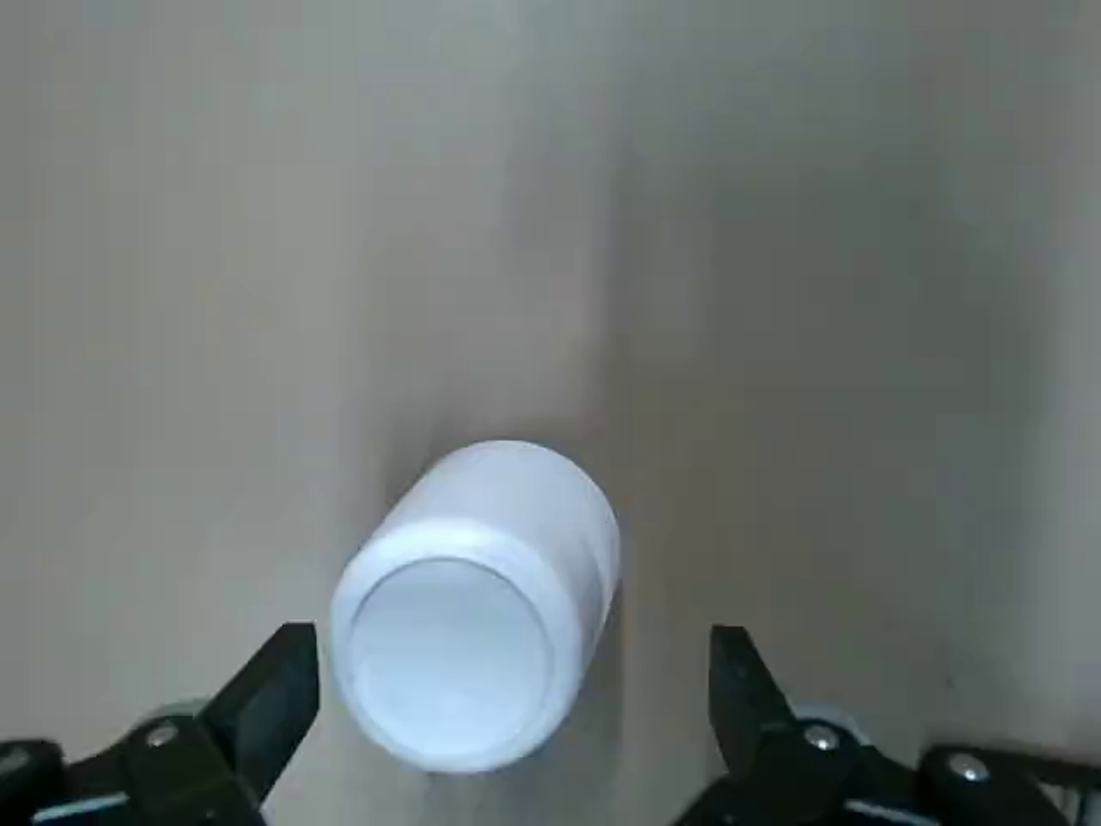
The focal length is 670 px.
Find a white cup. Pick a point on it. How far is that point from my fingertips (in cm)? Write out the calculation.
Where the fingertips would meet: pixel (518, 639), depth ≈ 15.6 cm
White cup: pixel (472, 606), depth ≈ 13.5 cm
Forward = object depth - fingertip depth = 13.5 - 15.6 = -2.1 cm
Right of the fingertips ≈ -0.8 cm
Down from the fingertips ≈ -1.3 cm
Straight-line distance = √(forward² + right² + down²) = √((-2.1)² + (-0.8)² + (-1.3)²) = 2.6 cm
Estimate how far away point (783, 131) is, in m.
0.205
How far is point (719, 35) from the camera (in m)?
0.204
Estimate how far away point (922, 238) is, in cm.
20.4
